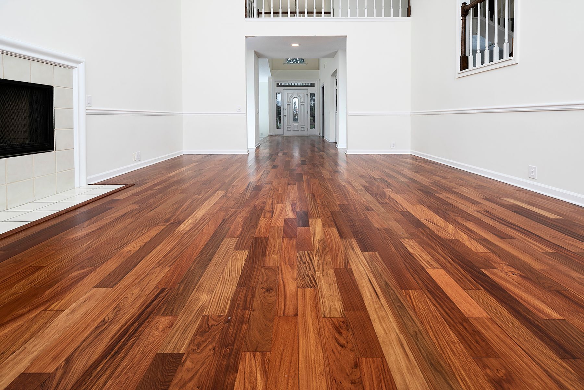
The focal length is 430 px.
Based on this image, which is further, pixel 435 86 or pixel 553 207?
pixel 435 86

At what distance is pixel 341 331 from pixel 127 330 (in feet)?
2.11

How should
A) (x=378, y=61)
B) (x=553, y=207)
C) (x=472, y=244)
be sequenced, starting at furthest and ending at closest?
1. (x=378, y=61)
2. (x=553, y=207)
3. (x=472, y=244)

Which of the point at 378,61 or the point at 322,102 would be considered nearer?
the point at 378,61

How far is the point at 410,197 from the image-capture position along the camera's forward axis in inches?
141

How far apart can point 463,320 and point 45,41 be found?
12.4ft

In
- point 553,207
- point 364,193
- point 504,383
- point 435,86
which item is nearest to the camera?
point 504,383

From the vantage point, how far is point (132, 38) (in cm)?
540

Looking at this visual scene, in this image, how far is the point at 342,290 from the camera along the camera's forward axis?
62.8 inches

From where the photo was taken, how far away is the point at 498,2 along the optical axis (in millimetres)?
7250

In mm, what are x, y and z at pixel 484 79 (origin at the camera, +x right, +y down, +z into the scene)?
(2157, -1294, 4785)

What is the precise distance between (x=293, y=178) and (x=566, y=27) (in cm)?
279

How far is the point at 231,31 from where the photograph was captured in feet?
25.6

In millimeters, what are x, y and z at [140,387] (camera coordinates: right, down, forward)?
(-357, 453, 1007)

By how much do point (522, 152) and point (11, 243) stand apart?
4.09m

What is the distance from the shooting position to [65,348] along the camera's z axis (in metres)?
1.18

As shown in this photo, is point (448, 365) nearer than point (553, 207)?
Yes

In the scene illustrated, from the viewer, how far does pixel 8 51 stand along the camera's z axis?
301cm

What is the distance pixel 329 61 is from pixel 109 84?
8.26 meters

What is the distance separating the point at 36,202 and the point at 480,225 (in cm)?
320

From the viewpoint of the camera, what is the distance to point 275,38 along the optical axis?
25.9 ft

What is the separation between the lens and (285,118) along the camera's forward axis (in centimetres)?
1828

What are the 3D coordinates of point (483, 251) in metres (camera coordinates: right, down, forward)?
(0.93, 0.27, 2.07)
